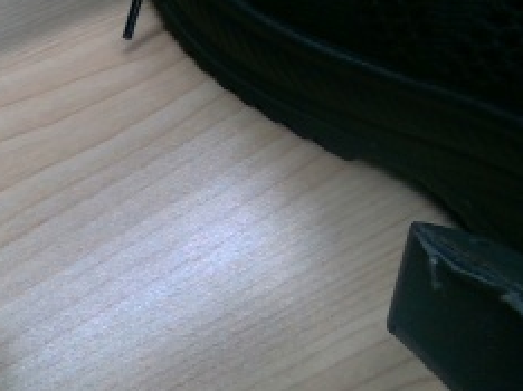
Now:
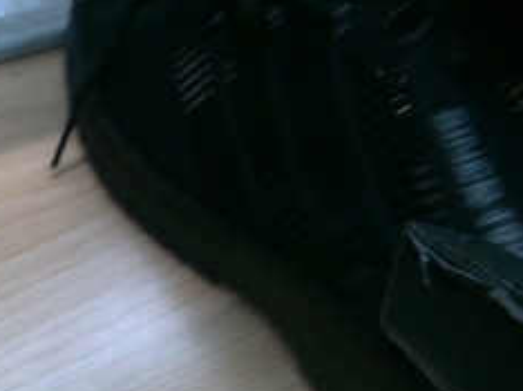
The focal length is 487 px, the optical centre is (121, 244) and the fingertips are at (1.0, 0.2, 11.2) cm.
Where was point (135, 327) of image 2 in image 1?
[258, 218]
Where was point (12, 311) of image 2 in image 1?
[102, 210]
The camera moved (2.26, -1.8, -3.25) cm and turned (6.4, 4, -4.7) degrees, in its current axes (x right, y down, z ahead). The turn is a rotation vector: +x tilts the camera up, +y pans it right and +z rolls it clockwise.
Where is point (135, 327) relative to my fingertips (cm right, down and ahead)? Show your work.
Match in image 1: (258, 218)
Lens distortion: small
Corrected for the turn = (258, 218) rotated by (-6.4, -4, 4.7) degrees = (222, 282)
Disparity in x = 222 - 135 = 87 px
Pixels from centre = 222 - 121 = 101 px
Depth = (focal length * move right - pixels from centre * move ahead) / disparity = (487 * 2.26 - 101 * (-3.25)) / 87 = (1100.62 - (-328.25)) / 87 = 1428.87 / 87 = 16.4 cm
Right of the camera = (x - centre x) * depth / focal length = (135 - 121) * 16.4 / 487 = 0.5 cm
Down from the camera = (y - centre y) * depth / focal length = (327 - 244) * 16.4 / 487 = 2.8 cm
From the fingertips = (right, down, depth) - fingertips = (0.5, 2.8, 16.4) - (1.0, 0.2, 11.2) = (-0.5, 2.6, 5.2) cm
Between the fingers? no
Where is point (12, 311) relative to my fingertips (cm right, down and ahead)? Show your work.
Match in image 1: (102, 210)
Lens distortion: small
Corrected for the turn = (102, 210) rotated by (-6.4, -4, 4.7) degrees = (68, 262)
Disparity in x = 68 - 12 = 56 px
Pixels from centre = 68 - 121 = -53 px
Depth = (focal length * move right - pixels from centre * move ahead) / disparity = (487 * 2.26 - (-53) * (-3.25)) / 56 = (1100.62 - 172.25) / 56 = 928.37 / 56 = 16.6 cm
Right of the camera = (x - centre x) * depth / focal length = (12 - 121) * 16.6 / 487 = -3.7 cm
Down from the camera = (y - centre y) * depth / focal length = (311 - 244) * 16.6 / 487 = 2.3 cm
From the fingertips = (right, down, depth) - fingertips = (-3.7, 2.3, 16.6) - (1.0, 0.2, 11.2) = (-4.7, 2.1, 5.4) cm
Between the fingers? no
